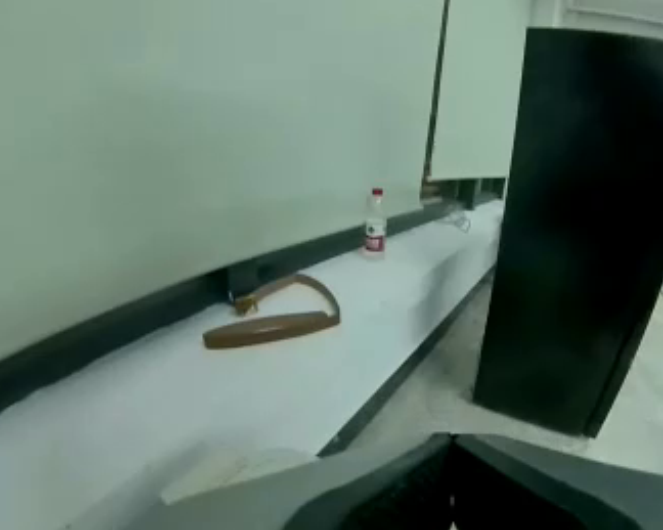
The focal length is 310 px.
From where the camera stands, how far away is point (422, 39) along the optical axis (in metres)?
0.929

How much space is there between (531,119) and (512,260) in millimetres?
334

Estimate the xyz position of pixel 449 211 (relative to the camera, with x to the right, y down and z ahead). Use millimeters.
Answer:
(660, -319, 1677)

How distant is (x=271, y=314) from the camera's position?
2.219ft

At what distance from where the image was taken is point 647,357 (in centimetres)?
83.1

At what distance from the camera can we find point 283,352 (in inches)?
22.05

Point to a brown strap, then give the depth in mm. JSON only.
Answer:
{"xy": [277, 324], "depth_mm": 593}

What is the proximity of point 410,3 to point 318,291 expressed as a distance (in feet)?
3.088

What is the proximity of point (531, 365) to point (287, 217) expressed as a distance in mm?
730

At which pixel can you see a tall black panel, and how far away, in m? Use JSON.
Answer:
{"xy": [594, 230], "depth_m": 0.496}

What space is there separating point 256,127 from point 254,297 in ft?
1.131

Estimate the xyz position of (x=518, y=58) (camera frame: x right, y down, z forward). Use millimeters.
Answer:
(1328, -1697, 1883)

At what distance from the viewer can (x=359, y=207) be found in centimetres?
93.4

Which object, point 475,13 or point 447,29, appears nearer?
point 447,29

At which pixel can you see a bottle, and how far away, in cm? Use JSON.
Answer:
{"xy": [377, 222], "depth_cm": 93.9}

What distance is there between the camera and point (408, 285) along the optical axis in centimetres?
81.3

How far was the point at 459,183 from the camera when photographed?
187.3 cm

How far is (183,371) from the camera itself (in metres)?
0.511

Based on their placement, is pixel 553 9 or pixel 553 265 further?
pixel 553 9

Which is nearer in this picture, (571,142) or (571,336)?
(571,142)
